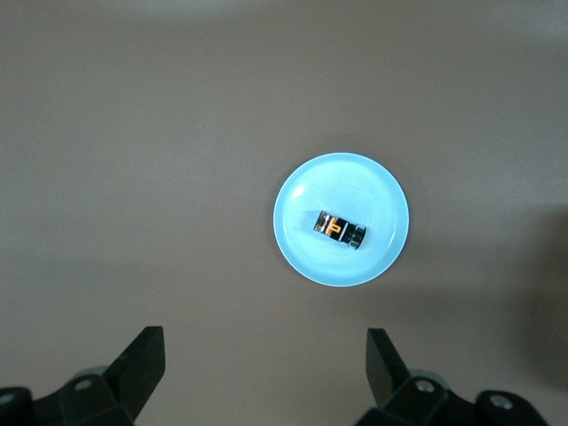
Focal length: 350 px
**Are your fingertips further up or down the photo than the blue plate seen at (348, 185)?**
Down.

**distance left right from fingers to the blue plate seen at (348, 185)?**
Right by 96mm.

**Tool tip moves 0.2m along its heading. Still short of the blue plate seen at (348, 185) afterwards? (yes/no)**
Yes.

